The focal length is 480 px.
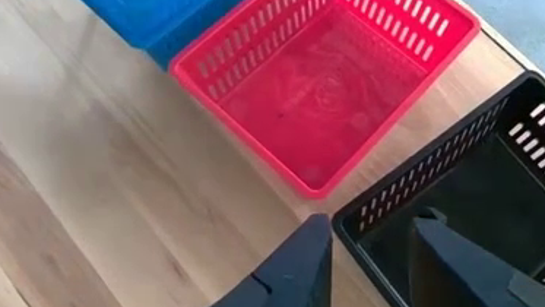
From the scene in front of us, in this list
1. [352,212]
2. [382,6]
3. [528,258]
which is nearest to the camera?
[352,212]

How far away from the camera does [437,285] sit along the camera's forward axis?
81mm

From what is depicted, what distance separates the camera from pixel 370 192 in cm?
24.4

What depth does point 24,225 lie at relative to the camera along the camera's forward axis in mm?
338

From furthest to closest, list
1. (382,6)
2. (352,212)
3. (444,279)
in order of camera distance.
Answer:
1. (382,6)
2. (352,212)
3. (444,279)

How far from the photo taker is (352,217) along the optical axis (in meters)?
0.25

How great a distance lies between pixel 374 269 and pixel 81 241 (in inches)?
8.10

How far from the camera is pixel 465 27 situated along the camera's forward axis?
0.28m

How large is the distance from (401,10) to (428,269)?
0.27 meters

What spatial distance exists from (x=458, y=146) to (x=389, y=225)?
0.216 feet

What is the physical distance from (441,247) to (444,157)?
206mm

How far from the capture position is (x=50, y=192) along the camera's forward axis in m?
0.35

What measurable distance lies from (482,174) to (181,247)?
20.8cm

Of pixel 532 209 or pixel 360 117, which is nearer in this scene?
pixel 532 209

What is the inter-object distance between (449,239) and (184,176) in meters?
0.28

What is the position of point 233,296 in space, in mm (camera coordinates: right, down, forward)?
(-5, 20, 68)

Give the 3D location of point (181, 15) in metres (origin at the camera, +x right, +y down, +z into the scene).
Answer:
(-0.055, -0.086, 0.304)

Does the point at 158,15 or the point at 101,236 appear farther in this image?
the point at 101,236

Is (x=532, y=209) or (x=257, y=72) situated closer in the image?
(x=532, y=209)

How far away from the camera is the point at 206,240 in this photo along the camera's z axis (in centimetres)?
33.4

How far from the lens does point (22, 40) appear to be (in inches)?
15.36

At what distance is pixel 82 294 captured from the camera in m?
0.32

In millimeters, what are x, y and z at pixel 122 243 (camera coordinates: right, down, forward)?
(-100, 61, 333)
